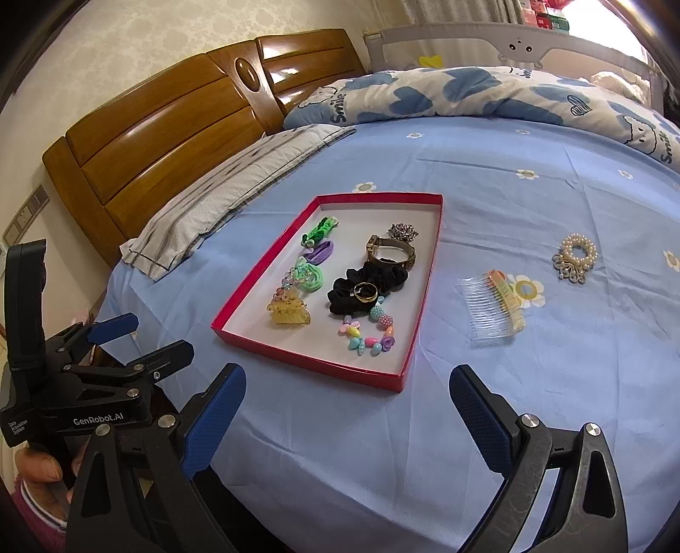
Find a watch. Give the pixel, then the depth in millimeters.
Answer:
(389, 251), 321 millimeters

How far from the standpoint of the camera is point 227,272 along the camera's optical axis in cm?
38.2

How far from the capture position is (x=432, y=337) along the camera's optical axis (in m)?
0.222

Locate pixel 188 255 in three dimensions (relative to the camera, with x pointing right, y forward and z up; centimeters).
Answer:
(-32.2, 46.3, 7.5)

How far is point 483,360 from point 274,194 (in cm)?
54.0

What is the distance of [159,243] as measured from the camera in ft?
1.597

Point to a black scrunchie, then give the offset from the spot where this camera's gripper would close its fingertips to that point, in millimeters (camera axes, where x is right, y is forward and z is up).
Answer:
[386, 278], offset (40, 132, 51)

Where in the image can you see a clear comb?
(495, 313)

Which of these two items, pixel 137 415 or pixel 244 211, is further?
pixel 244 211

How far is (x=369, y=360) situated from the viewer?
22.2 cm

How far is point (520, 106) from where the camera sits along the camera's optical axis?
1.688ft

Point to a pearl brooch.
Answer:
(574, 255)

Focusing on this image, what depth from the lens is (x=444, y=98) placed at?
2.110ft

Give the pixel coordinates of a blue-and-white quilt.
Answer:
[488, 94]

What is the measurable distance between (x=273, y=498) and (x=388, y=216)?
0.373m

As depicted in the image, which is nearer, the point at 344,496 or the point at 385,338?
the point at 344,496

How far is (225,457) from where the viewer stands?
186mm

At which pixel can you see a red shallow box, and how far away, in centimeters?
(250, 294), 31.5 centimeters

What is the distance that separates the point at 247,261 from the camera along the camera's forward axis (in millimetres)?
389

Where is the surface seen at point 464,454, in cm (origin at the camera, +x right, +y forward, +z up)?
(8.3, 14.4, -11.3)

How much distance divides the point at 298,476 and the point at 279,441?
3.5cm

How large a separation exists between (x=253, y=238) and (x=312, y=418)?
1.124 ft

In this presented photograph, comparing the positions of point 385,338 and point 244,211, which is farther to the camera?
point 244,211
